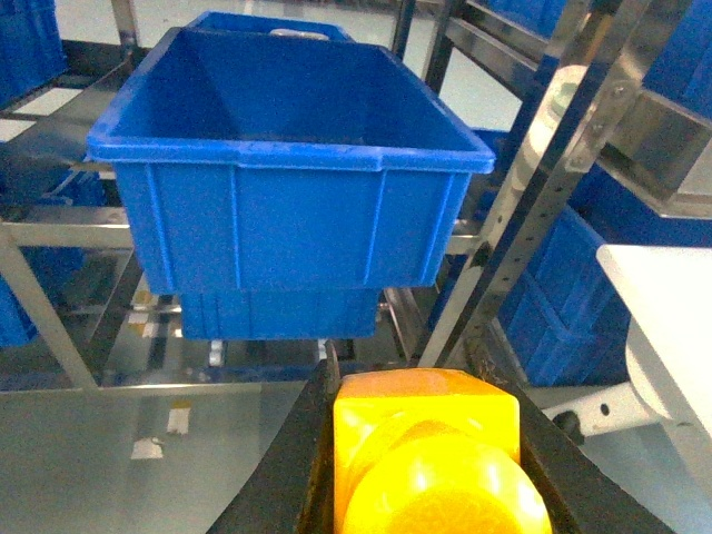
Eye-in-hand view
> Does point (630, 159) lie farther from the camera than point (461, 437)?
Yes.
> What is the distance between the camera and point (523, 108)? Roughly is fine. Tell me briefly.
Looks like 22 inches.
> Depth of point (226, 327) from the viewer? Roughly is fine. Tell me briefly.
Approximately 37 inches.
